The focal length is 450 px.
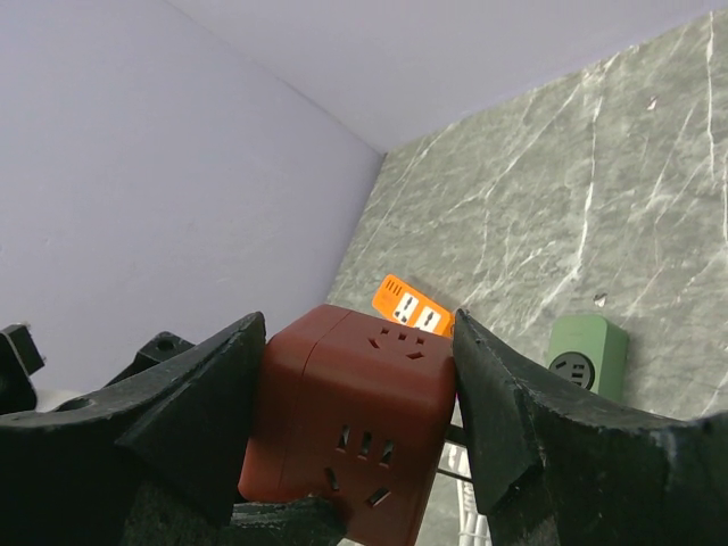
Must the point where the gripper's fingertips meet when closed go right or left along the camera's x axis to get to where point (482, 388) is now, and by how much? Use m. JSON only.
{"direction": "right", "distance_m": 0.031}

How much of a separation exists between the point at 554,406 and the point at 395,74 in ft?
2.190

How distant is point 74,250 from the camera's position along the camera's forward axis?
25.39 inches

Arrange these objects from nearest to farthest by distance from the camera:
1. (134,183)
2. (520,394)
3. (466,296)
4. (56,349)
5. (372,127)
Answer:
(520,394) → (466,296) → (56,349) → (134,183) → (372,127)

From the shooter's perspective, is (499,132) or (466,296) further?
(499,132)

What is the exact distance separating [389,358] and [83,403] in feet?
0.253

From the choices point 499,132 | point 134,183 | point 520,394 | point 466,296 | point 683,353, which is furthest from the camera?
point 134,183

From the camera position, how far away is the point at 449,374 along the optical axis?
129 mm

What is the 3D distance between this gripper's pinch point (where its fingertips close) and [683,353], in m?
0.264

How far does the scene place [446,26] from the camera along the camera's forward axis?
540 mm

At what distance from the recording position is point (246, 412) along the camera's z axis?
0.418ft

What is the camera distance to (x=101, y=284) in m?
0.663

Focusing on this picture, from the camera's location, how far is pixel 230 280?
76.0cm

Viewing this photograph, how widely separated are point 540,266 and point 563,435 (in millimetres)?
395

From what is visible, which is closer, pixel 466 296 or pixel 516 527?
pixel 516 527

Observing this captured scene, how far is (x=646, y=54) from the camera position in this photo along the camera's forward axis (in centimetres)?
44.3

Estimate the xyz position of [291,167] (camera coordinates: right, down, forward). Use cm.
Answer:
(-14.8, -18.8, 82.0)

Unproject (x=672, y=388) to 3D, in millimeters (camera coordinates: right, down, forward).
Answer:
(200, 78, 294)

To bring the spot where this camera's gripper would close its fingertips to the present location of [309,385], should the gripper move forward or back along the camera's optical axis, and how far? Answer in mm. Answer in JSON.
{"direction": "back", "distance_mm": 26}

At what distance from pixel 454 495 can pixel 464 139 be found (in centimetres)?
47.2

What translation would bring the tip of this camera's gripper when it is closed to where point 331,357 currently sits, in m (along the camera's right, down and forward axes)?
(-0.006, 0.006, -0.023)

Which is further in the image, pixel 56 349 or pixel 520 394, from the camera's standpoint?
pixel 56 349

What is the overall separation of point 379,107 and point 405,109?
5.0 centimetres

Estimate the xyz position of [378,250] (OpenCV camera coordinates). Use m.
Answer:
(0.009, -0.031, 0.713)

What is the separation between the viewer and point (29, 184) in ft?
2.026

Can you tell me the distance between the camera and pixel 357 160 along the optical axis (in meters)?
0.892

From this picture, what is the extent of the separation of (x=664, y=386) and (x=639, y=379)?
0.017m
